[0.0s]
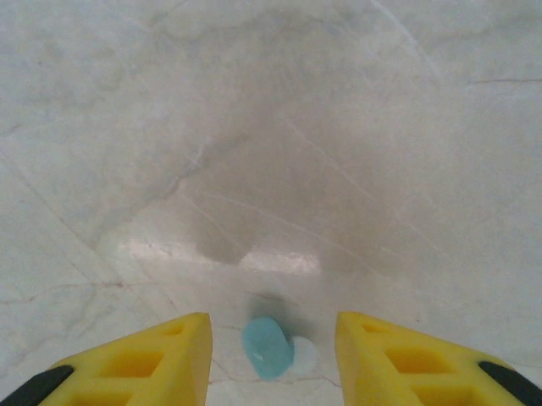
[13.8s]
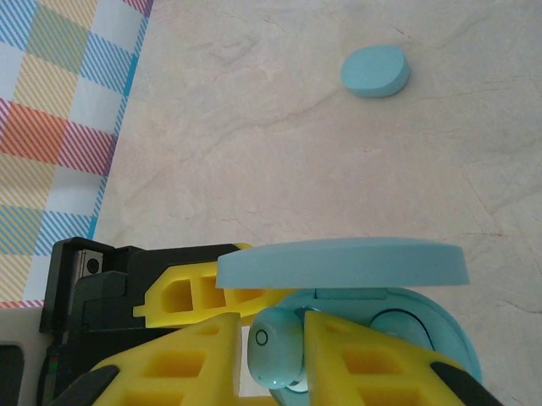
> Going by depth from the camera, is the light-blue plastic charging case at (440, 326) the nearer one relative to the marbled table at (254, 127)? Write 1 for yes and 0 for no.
1
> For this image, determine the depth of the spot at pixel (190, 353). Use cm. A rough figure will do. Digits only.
7
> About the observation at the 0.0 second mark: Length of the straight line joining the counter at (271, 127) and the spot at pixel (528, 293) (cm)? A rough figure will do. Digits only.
10
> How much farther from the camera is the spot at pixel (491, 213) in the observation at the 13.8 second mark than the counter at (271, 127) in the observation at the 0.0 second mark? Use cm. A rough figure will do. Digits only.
15
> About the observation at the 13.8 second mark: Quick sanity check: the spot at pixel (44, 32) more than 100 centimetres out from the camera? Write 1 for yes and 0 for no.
0
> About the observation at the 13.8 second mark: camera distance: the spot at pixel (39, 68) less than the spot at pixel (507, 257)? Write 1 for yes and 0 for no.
0
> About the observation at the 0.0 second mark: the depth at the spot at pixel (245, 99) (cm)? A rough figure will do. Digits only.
9
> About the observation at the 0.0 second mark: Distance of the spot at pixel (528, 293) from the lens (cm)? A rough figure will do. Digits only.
10
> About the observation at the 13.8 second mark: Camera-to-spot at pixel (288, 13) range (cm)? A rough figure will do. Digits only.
41
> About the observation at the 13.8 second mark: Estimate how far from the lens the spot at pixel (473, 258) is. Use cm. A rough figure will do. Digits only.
24
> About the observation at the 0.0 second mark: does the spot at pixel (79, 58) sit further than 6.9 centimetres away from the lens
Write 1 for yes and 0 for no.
1
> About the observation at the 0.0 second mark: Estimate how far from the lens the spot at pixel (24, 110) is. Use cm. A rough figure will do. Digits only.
9
